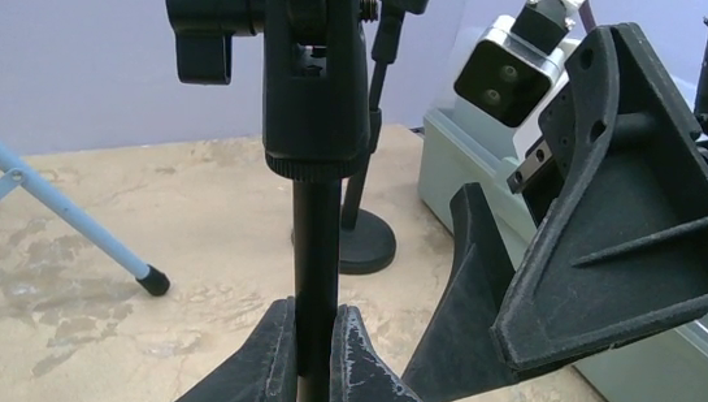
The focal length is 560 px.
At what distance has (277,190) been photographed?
0.67 meters

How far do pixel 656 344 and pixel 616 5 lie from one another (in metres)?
0.43

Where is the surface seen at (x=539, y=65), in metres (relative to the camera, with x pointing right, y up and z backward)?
(0.087, 0.063, -0.265)

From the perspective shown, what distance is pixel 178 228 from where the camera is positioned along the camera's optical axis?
1.852ft

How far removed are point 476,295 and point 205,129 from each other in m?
0.57

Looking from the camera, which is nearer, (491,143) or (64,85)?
(491,143)

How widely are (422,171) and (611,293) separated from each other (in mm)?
524

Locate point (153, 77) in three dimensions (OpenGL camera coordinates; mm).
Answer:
(-241, 148, -676)

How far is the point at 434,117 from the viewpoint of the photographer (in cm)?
65.1

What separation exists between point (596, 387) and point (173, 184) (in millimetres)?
477

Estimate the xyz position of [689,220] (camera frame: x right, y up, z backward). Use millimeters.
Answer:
(106, -6, -177)

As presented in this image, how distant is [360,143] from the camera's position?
0.10 meters

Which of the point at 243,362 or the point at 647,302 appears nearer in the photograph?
the point at 243,362

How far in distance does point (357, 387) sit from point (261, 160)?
0.65 metres

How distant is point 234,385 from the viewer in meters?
0.09

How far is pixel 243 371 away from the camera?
0.09 metres

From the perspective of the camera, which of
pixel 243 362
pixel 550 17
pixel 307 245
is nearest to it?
pixel 243 362

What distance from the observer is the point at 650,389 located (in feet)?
1.35

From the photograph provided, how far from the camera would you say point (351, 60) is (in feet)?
0.32

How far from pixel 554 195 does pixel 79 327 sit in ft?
1.19

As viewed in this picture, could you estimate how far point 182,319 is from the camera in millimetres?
457

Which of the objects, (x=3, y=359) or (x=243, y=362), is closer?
(x=243, y=362)

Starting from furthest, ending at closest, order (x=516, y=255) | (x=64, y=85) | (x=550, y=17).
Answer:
(x=64, y=85), (x=516, y=255), (x=550, y=17)
